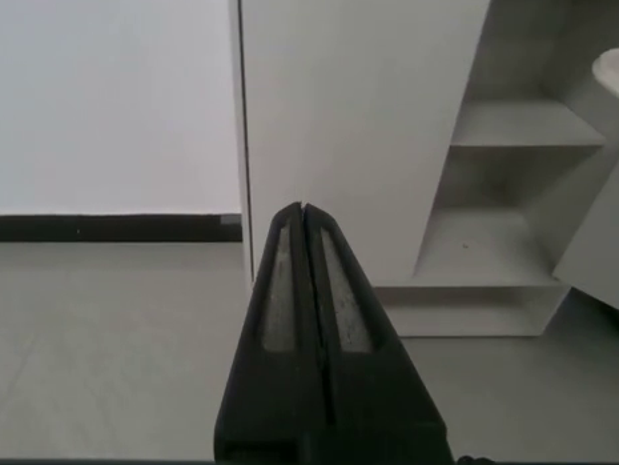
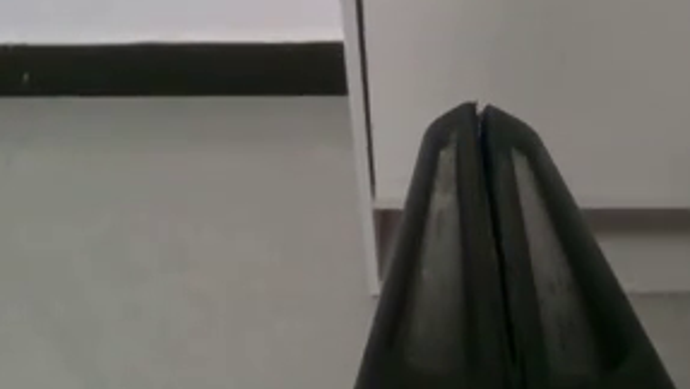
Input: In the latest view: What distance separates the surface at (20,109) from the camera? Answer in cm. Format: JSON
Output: {"answer_cm": 92.2}
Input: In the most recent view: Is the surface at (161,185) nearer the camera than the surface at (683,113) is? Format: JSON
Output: {"answer": false}
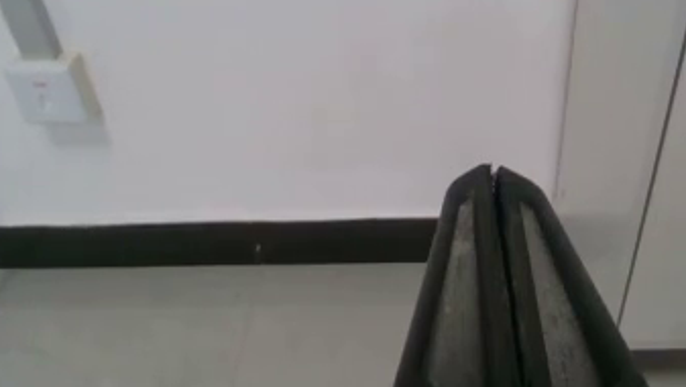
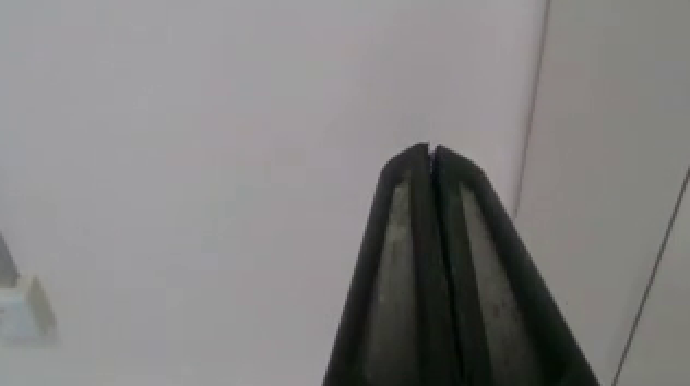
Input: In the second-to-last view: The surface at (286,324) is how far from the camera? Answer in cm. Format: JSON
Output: {"answer_cm": 87.7}
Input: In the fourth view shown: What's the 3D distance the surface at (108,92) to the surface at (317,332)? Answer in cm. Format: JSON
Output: {"answer_cm": 40.2}
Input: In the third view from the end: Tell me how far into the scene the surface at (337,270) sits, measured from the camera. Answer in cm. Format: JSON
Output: {"answer_cm": 78.4}
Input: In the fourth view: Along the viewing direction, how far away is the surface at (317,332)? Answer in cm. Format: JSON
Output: {"answer_cm": 91.3}
